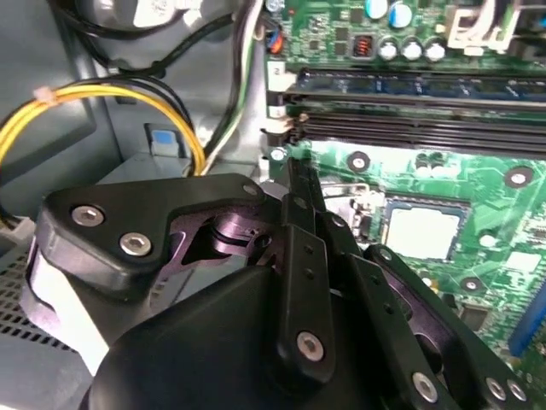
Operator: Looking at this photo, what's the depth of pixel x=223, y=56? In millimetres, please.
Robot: 175 mm or so.
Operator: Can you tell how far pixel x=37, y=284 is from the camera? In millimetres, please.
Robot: Approximately 76 mm.
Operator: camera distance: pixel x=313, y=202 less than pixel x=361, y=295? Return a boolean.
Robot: False
